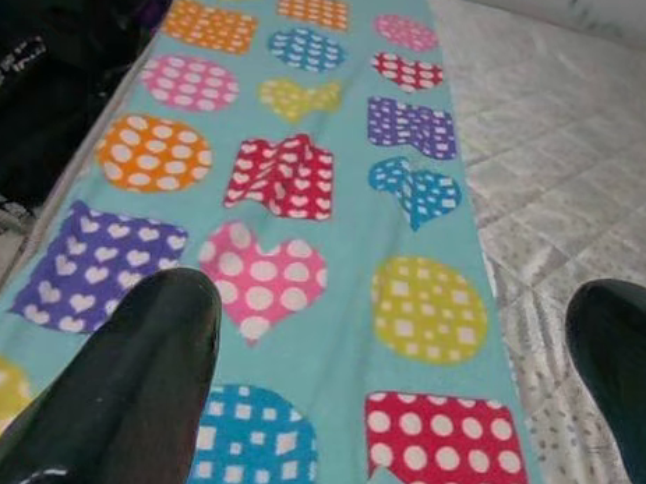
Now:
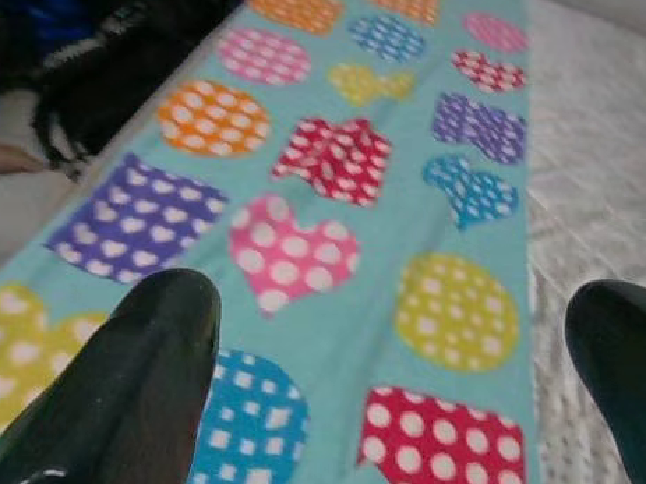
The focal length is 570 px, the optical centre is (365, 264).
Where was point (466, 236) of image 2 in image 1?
[421, 235]
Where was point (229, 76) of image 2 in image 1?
[160, 107]
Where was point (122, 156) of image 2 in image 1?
[69, 205]
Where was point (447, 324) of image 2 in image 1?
[422, 322]
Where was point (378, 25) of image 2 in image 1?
[295, 38]
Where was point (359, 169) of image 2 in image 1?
[308, 184]
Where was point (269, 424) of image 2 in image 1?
[279, 450]
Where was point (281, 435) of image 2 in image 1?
[292, 459]
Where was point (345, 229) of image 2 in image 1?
[307, 246]
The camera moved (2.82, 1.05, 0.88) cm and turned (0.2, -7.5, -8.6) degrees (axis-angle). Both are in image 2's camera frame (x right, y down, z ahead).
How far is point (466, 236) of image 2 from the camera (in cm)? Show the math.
Match in image 1: (421, 235)
Lens distortion: small
With the camera's turn undone = (421, 235) rotated by (-0.2, 7.5, 8.6) degrees = (501, 251)
Disparity in x = 501 - 466 = 35 px
Pixels from centre = 501 - 365 = 136 px
Depth = (focal length · move right - pixels from centre · move ahead) / disparity = (570 · 2.82 - 136 · 0.88) / 35 = (1607.4 - 119.68) / 35 = 1487.72 / 35 = 42.5 cm
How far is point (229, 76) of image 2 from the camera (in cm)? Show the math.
Match in image 1: (160, 107)
Lens distortion: small
With the camera's turn undone = (160, 107) rotated by (-0.2, 7.5, 8.6) degrees = (265, 92)
Disparity in x = 265 - 229 = 36 px
Pixels from centre = 265 - 365 = -100 px
Depth = (focal length · move right - pixels from centre · move ahead) / disparity = (570 · 2.82 - (-100) · 0.88) / 36 = (1607.4 - (-88)) / 36 = 1695.4 / 36 = 47.1 cm
